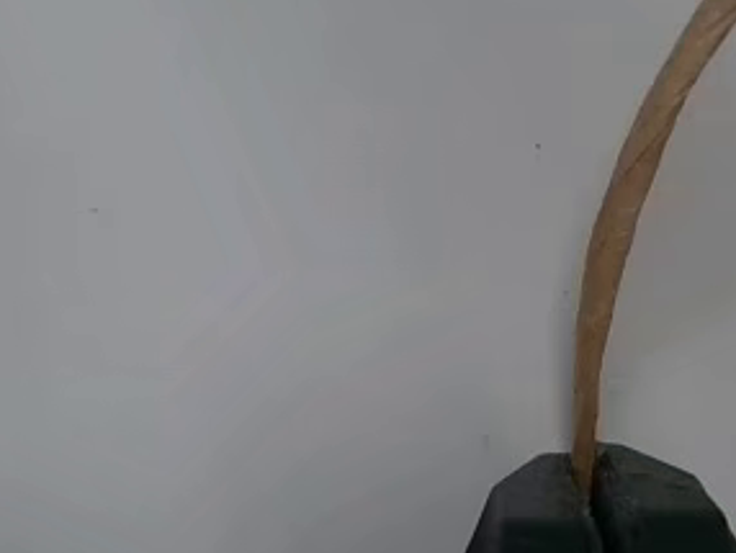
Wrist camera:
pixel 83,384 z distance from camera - 0.098 m.
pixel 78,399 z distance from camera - 0.097 m.
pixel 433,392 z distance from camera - 0.098 m.
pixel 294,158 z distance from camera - 0.109 m.
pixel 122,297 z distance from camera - 0.102 m.
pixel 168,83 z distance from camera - 0.113 m.
